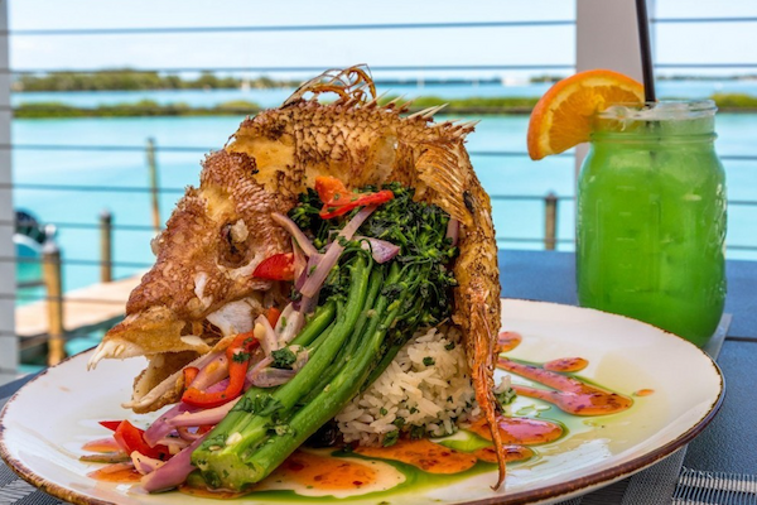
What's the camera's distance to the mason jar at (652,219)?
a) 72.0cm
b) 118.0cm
a
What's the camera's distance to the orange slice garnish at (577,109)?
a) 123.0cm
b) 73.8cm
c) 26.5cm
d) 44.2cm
b
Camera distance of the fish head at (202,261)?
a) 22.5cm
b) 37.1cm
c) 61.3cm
c
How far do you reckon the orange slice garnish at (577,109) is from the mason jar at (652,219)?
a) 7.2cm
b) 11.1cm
a
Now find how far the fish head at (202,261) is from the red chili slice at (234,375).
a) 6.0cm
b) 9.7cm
a
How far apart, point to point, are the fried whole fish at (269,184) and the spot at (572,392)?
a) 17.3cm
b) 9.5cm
a
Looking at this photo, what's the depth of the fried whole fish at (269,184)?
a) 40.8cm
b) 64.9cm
b
